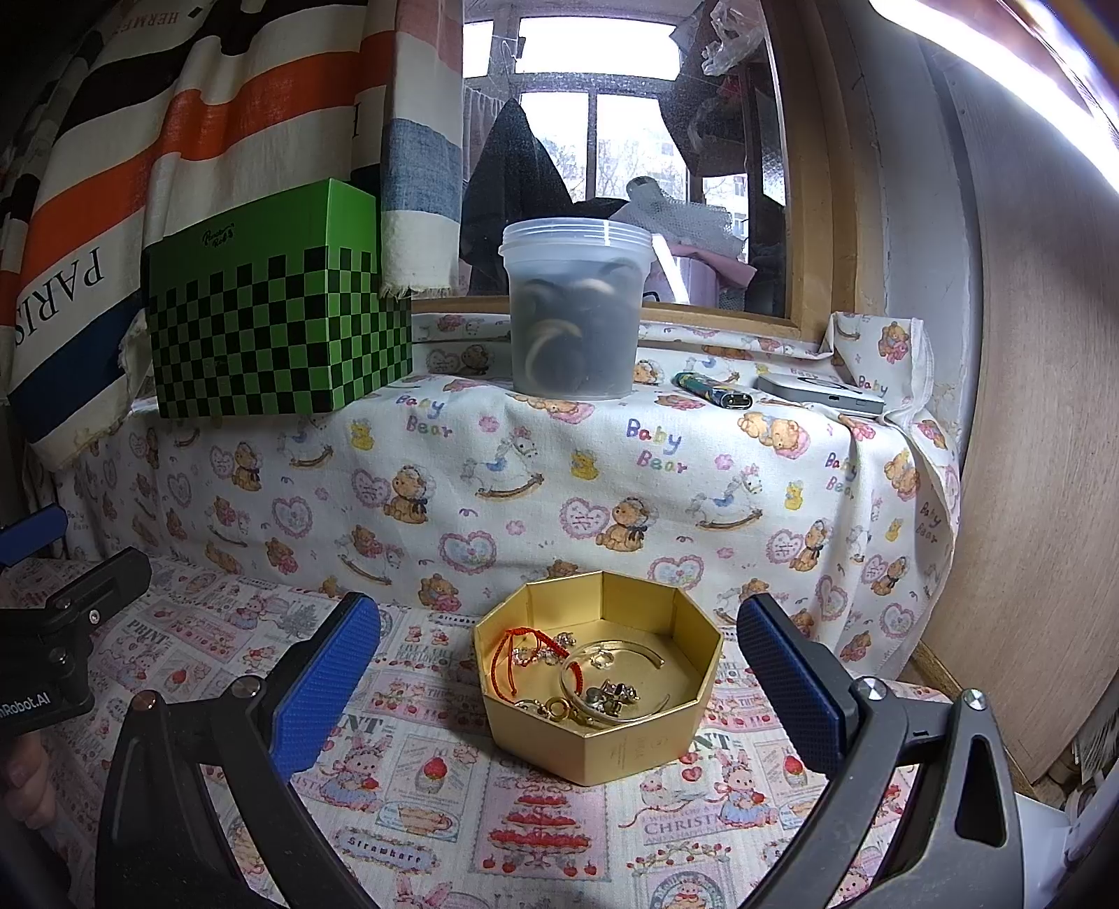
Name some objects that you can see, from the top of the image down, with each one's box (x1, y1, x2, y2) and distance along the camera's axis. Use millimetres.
green black checkered box: [145, 180, 411, 418]; 184 mm
translucent plastic bucket: [499, 218, 655, 400]; 218 mm
white electronic device: [756, 373, 885, 416]; 249 mm
gold octagonal box: [473, 571, 722, 786]; 225 mm
gold bangle: [560, 640, 671, 727]; 185 mm

